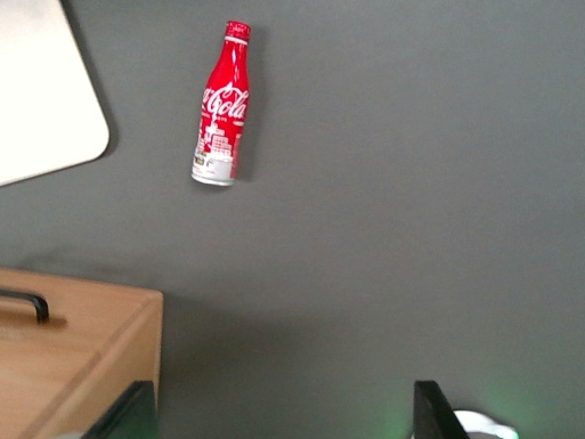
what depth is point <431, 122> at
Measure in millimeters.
561 mm.
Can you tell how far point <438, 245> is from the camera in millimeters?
602 mm.
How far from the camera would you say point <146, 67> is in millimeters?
546 mm.
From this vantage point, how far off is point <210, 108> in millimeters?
511 mm.
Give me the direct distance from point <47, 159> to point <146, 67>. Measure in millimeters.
175 mm.
